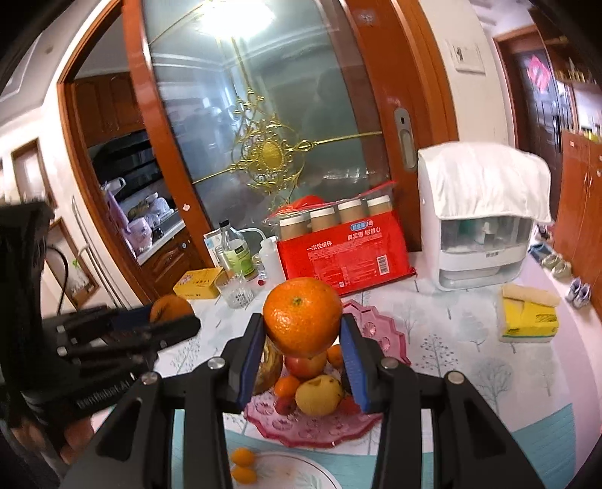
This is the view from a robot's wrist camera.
Operator: What distance separates the green stem scar at (x=297, y=301) from the camera, in cm?
Robot: 11.1 centimeters
Operator: Distance of the spot at pixel (x=370, y=438) from camera < 16 centimeters?
Robot: No
Operator: How far apart, point to point, are the green stem scar at (x=297, y=301) and the spot at pixel (x=456, y=274), in cm?
Robot: 44.9 centimeters
Operator: In this picture, how far from the camera is the spot at pixel (x=237, y=372), in cm?
Robot: 7.4 centimeters
